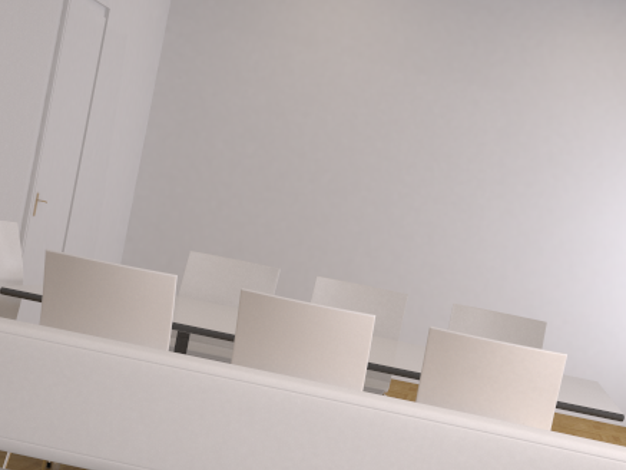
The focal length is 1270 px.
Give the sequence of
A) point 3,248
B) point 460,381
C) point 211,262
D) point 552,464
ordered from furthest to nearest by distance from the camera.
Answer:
point 211,262, point 3,248, point 460,381, point 552,464

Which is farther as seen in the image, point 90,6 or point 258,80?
point 258,80

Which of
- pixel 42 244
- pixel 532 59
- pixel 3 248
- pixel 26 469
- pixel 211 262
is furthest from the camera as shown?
pixel 532 59

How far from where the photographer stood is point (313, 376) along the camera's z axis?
4387 millimetres

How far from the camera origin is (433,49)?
10714mm

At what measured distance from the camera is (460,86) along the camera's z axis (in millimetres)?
10676

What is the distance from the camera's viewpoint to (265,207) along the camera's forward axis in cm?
1090

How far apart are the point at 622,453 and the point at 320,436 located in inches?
24.9

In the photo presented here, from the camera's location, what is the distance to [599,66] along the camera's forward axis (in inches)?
414

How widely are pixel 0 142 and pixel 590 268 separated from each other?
5123 mm

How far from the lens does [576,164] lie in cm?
1053

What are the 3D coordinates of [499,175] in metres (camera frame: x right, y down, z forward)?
(1.57, -0.50, 10.62)

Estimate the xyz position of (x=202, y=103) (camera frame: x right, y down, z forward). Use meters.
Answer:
(-0.94, -1.12, 10.99)

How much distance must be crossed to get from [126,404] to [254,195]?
8226 millimetres

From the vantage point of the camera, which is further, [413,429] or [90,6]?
[90,6]

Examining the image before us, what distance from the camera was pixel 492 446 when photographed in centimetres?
262

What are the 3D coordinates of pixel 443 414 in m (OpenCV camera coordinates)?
(0.28, 0.38, 2.67)

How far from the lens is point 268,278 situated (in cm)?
642

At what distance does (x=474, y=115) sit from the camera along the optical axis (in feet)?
35.0

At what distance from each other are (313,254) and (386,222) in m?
0.68

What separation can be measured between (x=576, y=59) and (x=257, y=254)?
316 cm

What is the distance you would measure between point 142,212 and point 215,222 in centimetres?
64
